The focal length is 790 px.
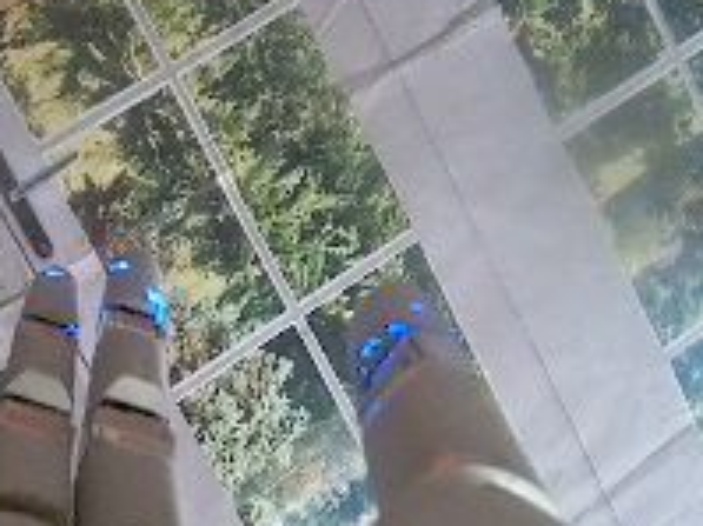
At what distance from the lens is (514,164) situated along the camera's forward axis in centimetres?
70.0

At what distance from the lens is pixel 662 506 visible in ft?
2.450

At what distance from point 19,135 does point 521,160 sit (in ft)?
1.314

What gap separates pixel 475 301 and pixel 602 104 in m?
0.188

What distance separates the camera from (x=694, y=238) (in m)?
0.767

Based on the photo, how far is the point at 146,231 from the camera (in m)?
0.572

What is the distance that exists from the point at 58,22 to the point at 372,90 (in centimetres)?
24.6

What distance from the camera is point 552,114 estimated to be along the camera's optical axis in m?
0.717

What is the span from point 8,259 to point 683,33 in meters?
0.586

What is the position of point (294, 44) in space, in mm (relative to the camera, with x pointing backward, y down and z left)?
(-626, -154, 49)

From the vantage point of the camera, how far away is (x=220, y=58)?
60.1cm

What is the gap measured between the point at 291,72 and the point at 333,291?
0.159m

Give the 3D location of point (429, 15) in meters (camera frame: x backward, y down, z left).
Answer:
(-0.674, -0.178, -0.051)

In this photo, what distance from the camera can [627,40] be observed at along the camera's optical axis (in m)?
0.748

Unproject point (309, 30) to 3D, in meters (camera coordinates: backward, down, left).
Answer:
(-0.631, -0.164, 0.039)

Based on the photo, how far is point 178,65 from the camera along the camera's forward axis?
58.6 cm

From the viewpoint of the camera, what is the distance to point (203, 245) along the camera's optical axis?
23.26 inches

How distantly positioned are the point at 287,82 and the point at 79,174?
0.571 feet
